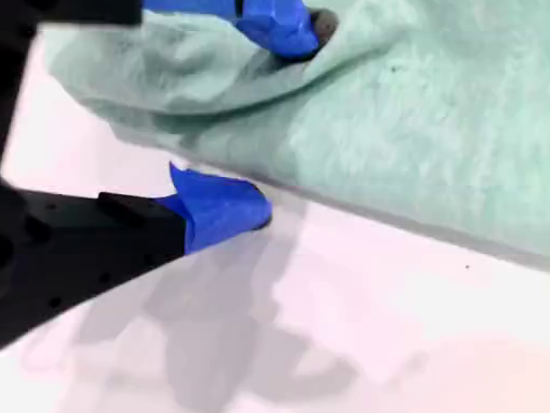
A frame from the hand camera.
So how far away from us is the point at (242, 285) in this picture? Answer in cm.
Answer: 13.8
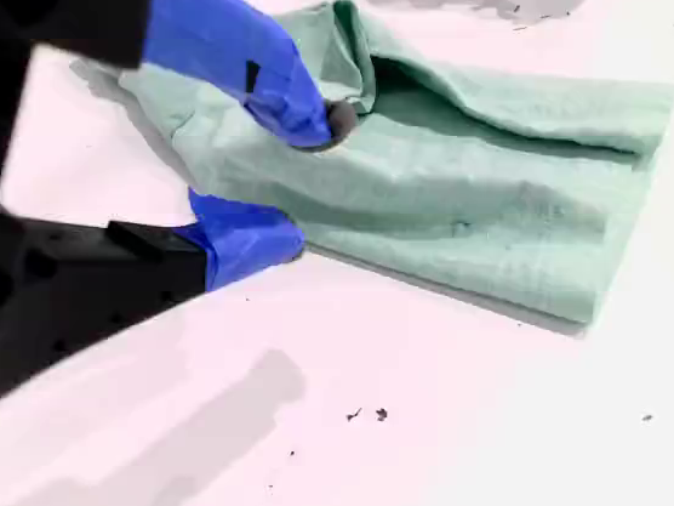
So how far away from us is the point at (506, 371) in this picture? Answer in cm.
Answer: 14.7
